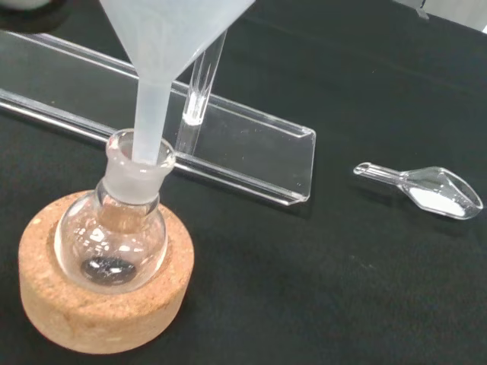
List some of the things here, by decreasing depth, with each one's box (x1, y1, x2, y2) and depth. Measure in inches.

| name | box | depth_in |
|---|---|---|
| clear plastic stand | [0, 32, 316, 205] | 13.6 |
| clear glass tube | [175, 30, 227, 155] | 12.7 |
| round-bottom glass flask | [55, 129, 175, 294] | 7.9 |

